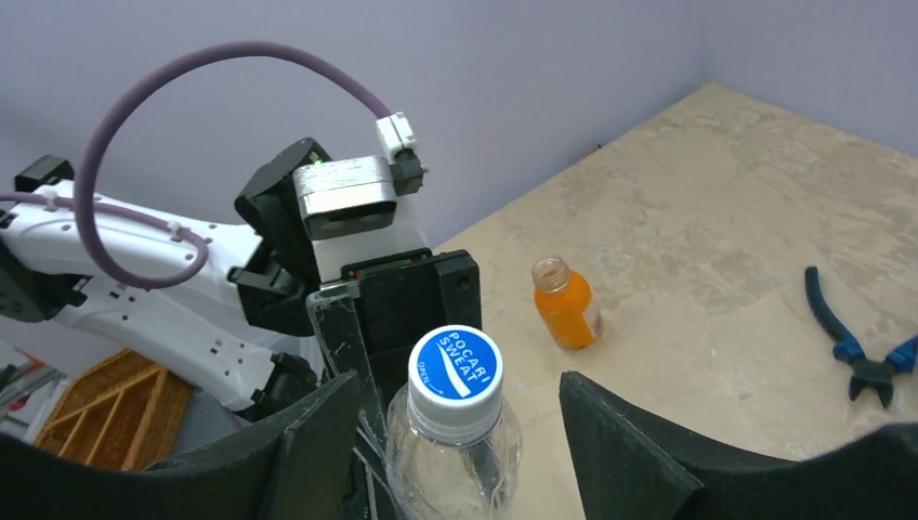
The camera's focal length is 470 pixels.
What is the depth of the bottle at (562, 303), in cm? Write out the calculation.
True size ≈ 6.1 cm
Opposite edges: (540, 315), (590, 289)
Size in pixels = √((590 - 540)² + (315 - 289)²) = 56 px
Depth = focal length · true size / size in pixels = 470 · 6.1 / 56 = 51.2 cm
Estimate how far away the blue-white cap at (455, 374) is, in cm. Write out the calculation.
True size ≈ 3.7 cm
Opposite edges: (455, 325), (455, 443)
Size in pixels = 443 - 325 = 118 px
Depth = focal length · true size / size in pixels = 470 · 3.7 / 118 = 14.7 cm
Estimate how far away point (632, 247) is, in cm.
62.1
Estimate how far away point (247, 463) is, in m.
0.069
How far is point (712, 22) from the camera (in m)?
0.722
